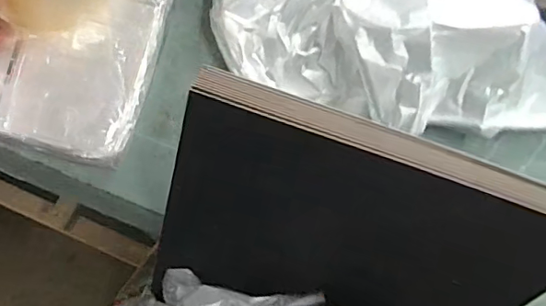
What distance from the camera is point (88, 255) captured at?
1.29 meters

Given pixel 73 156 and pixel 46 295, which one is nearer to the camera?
pixel 73 156

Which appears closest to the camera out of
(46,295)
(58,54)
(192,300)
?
(192,300)

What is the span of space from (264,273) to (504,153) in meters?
0.25

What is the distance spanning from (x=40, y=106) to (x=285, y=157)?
24.3 centimetres

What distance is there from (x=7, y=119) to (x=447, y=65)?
0.40m

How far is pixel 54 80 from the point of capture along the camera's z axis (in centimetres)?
48.4

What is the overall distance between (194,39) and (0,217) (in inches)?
39.27

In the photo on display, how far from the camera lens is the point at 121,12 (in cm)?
51.9

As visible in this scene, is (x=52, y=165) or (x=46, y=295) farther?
(x=46, y=295)

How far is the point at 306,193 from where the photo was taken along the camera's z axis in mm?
519

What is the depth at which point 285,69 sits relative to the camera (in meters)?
0.51

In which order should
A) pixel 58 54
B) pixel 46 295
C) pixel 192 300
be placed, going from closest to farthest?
pixel 192 300, pixel 58 54, pixel 46 295

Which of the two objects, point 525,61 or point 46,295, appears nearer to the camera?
point 525,61

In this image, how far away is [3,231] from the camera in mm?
1266

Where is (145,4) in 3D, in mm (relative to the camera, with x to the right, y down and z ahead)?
(-132, -154, 516)

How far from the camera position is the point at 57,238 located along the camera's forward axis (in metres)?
1.29

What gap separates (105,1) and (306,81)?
0.23 meters

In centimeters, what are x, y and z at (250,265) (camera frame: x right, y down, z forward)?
(-2.5, 10.7, 51.3)

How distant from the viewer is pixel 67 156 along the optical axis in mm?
463

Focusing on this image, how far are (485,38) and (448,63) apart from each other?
3.5cm

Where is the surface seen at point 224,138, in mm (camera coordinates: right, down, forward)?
(-51, -15, 512)

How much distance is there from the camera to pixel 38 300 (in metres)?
1.25
